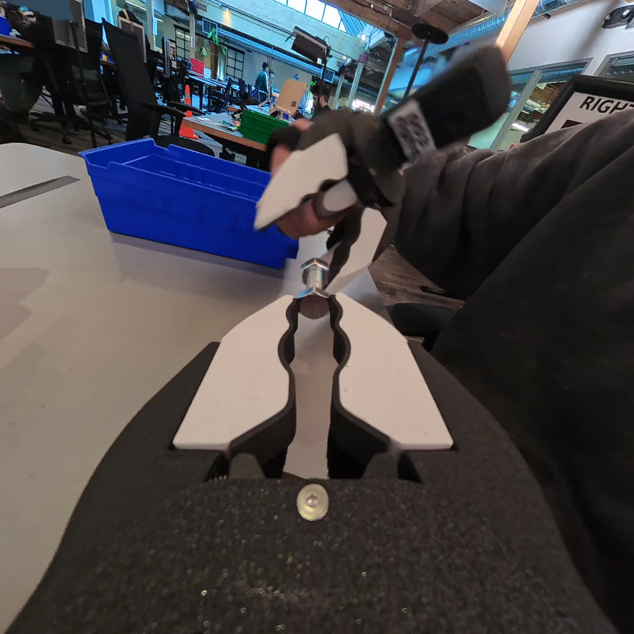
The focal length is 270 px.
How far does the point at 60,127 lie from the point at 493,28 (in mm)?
5832

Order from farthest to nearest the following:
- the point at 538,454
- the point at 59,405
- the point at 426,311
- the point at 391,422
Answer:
the point at 426,311
the point at 538,454
the point at 59,405
the point at 391,422

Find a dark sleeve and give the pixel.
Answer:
(497,212)

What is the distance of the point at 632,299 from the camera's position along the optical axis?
9.04 inches

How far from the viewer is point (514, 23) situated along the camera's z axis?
2887 mm

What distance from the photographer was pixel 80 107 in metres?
3.02

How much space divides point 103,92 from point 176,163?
360.1 cm

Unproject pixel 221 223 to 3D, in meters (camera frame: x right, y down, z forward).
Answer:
(-0.143, -0.141, 0.398)

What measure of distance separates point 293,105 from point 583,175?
2.48 m

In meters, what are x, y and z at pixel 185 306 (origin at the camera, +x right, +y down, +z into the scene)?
(-0.159, -0.013, 0.322)

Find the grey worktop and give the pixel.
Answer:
(103, 326)

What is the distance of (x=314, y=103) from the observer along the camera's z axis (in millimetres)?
3245

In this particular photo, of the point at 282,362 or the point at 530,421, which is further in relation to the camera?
the point at 530,421

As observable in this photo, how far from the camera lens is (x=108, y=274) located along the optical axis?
1.073 ft

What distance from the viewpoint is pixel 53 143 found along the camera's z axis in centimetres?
257.8

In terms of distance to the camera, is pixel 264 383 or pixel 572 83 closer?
pixel 264 383

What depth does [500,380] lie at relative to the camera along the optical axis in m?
0.32

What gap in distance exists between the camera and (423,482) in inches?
2.18

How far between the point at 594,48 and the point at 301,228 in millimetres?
5517
